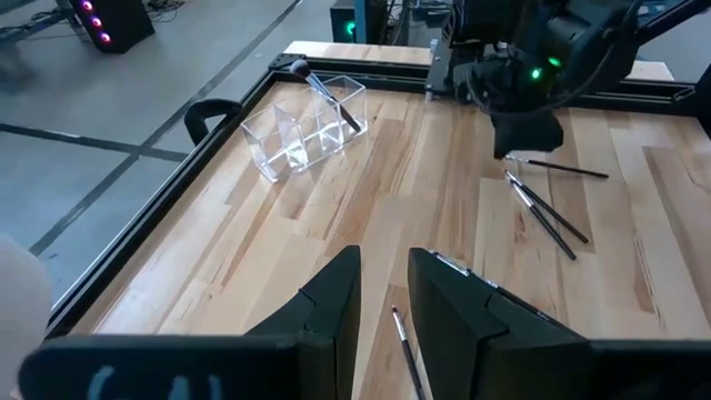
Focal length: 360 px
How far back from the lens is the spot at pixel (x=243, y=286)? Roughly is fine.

About 41 centimeters.

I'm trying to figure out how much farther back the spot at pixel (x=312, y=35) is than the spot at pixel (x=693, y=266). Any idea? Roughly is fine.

About 264 centimeters further away.

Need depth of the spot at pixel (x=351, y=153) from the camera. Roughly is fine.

Close to 56 centimeters.

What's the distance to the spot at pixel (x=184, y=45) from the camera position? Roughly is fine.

307 centimeters.

